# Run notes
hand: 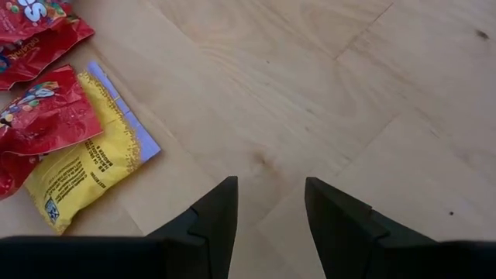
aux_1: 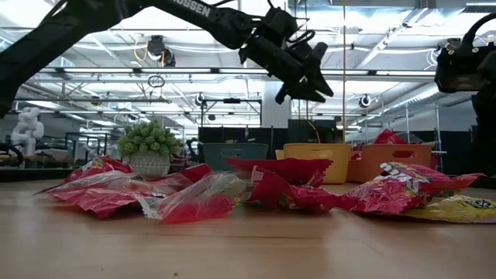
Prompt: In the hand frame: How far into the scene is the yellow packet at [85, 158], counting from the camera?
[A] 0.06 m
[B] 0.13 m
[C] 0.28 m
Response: B

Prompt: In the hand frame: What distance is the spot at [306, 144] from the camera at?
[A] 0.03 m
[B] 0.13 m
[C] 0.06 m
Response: B

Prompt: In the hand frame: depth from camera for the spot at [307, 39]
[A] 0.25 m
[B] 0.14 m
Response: B

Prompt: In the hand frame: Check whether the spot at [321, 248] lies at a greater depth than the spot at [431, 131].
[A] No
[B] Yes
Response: A

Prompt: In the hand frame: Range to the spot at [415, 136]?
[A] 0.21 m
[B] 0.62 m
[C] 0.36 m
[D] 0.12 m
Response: D

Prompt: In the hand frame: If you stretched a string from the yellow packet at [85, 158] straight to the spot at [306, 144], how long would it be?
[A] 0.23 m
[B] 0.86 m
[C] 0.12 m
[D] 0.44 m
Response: C

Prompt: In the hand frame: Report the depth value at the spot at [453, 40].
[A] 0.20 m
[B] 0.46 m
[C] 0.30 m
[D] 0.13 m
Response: D

